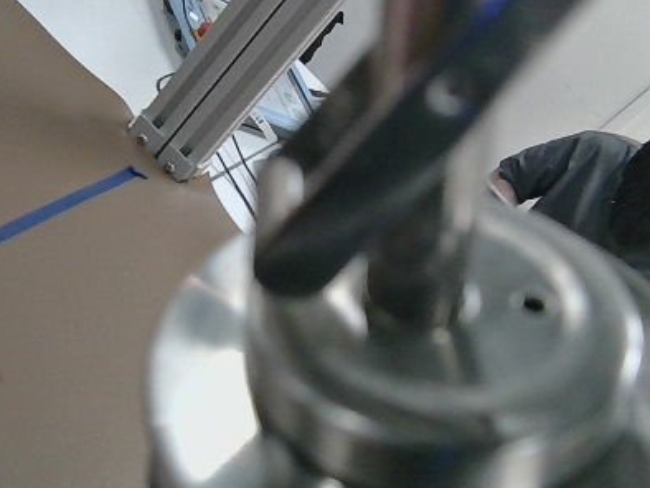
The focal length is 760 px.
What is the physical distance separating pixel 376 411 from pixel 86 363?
1.158 ft

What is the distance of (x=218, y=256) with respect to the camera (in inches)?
6.04

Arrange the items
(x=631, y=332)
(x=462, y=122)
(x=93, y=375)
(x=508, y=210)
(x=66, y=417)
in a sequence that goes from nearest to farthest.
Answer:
(x=462, y=122), (x=631, y=332), (x=508, y=210), (x=66, y=417), (x=93, y=375)

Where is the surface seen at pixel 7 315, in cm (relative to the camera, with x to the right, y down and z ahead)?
(-17.3, 3.9, 41.0)

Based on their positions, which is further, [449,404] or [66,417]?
[66,417]

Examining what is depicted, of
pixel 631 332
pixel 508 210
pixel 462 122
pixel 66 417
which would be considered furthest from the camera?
pixel 66 417

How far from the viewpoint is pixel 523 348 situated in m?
0.125

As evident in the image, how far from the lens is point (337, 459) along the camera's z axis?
11.4 centimetres

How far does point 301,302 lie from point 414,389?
0.081 feet

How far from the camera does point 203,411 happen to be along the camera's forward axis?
12.5cm

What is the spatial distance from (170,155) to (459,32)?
532 millimetres

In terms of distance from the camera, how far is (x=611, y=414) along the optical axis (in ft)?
0.387

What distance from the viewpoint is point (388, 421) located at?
0.370ft

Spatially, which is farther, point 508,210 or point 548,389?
point 508,210

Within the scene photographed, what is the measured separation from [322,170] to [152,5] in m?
0.883

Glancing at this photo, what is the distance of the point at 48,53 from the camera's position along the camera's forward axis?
576mm

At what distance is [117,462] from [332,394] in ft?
1.080

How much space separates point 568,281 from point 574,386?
0.077 ft

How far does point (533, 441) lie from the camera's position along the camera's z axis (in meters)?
0.112

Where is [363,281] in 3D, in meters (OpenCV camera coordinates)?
(0.007, 0.006, 0.131)

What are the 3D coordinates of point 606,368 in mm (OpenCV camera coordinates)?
(44, 20, 122)

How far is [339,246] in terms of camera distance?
4.70 inches
